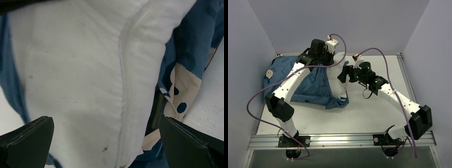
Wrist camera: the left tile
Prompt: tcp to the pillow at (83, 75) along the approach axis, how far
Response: 2 in

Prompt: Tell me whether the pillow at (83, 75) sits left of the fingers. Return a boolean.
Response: True

